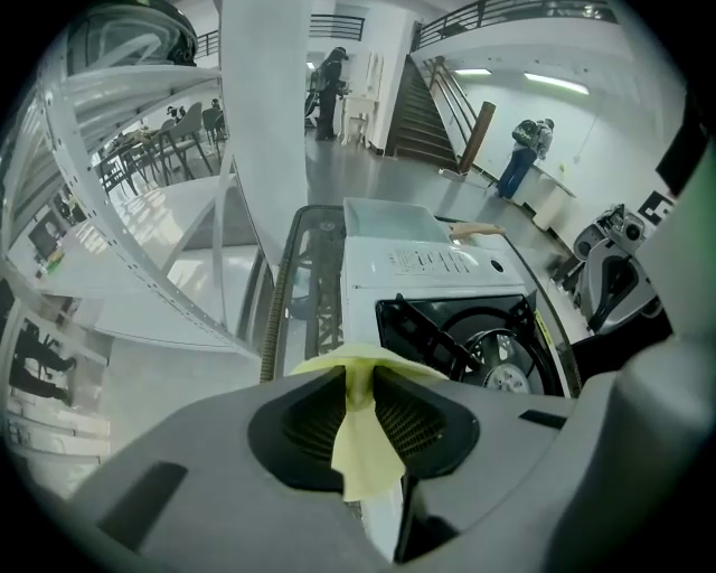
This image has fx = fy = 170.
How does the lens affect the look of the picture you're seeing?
It gives a wide fisheye view, with curved lines and dark corners.

Depth reading at the portable stove at (424, 270)?
17.0 cm

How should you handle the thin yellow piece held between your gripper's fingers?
Hold it with a light, steady grip, since it looks thin and could crumple or tear.

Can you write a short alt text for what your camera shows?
A gripper holds a piece of yellow material over a table with a portable stove, while people stand in the large room beyond.

